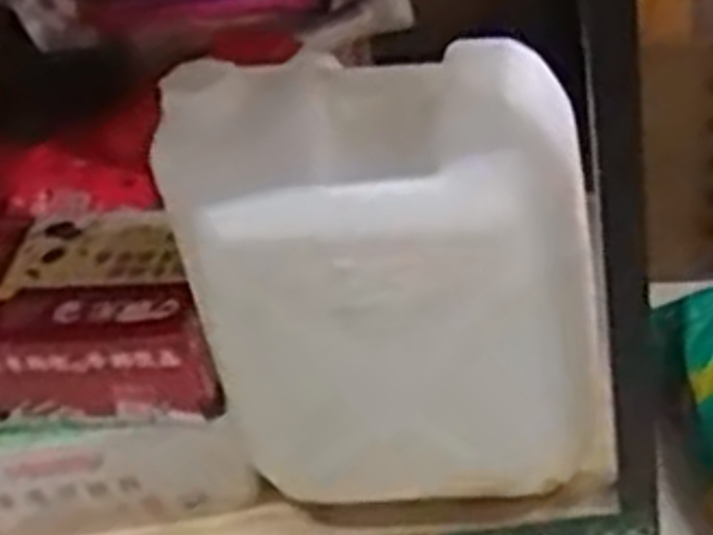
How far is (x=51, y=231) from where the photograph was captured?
1342mm

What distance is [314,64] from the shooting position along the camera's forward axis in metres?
1.11

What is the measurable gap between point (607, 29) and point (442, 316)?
0.930 feet

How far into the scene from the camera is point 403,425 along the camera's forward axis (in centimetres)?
118.0

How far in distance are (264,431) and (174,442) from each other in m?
0.09

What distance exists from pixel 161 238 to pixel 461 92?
35.8 centimetres

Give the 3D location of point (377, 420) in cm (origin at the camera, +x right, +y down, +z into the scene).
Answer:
(2.0, 13.4, 118.8)

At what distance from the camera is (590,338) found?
120.7cm

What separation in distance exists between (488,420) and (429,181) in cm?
22.2

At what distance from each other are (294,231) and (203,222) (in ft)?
0.25

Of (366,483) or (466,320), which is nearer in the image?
(466,320)

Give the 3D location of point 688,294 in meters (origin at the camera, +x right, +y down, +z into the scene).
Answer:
(0.390, 0.034, 1.542)

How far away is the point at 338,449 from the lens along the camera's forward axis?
1235 millimetres

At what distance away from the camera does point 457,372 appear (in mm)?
1121

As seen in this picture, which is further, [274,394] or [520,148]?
[274,394]

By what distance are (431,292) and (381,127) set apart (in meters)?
0.14

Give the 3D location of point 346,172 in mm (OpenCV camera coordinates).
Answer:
(-7, -77, 1089)

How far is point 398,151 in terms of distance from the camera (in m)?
1.09

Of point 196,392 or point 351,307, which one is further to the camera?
point 196,392

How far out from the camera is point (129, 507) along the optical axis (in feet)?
4.36

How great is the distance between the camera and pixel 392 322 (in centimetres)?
111.4
